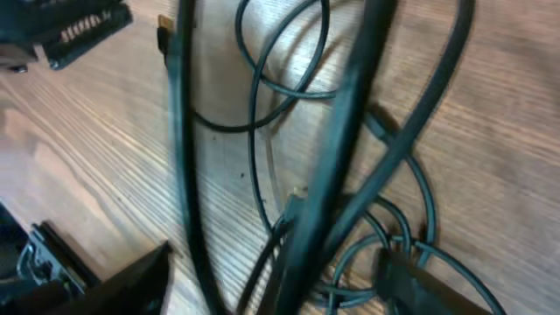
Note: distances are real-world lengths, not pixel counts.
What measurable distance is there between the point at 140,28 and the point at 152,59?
4.2 cm

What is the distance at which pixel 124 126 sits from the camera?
0.348 metres

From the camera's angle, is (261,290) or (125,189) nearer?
(261,290)

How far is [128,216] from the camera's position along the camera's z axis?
14.02 inches

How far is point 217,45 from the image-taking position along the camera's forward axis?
272 mm

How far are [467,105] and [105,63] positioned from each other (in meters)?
0.396

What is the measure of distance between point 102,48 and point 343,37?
315 millimetres

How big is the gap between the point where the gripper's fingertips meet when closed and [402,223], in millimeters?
132

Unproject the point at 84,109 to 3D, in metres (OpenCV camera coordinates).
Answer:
(-0.268, -0.065, 0.391)

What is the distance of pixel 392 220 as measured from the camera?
0.672 ft

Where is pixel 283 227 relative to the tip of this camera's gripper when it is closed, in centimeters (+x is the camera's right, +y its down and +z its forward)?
(0.5, 2.7, 15.1)

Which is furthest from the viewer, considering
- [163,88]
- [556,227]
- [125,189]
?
[125,189]

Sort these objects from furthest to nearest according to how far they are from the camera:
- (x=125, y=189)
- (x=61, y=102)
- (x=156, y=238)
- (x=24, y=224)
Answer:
1. (x=24, y=224)
2. (x=61, y=102)
3. (x=125, y=189)
4. (x=156, y=238)

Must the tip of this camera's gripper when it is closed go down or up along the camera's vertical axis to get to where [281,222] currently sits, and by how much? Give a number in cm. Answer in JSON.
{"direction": "down", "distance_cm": 2.2}

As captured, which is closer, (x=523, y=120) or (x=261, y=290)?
(x=523, y=120)

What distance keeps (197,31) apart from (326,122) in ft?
0.543

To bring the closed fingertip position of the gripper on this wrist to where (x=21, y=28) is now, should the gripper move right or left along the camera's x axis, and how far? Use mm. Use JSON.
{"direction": "left", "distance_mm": 137}

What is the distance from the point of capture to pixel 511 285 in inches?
6.84

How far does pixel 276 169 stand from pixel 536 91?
7.13 inches

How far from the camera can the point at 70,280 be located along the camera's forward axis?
383mm

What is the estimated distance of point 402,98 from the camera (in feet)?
0.647

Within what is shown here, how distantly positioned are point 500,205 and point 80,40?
1.079ft

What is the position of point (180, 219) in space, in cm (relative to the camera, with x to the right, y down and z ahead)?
(-10.6, 6.8, 31.1)

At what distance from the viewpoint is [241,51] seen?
0.257 metres

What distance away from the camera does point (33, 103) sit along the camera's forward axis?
46.3 centimetres

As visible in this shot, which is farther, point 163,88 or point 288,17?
point 163,88

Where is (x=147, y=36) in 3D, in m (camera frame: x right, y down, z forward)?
(-0.147, -0.137, 0.319)
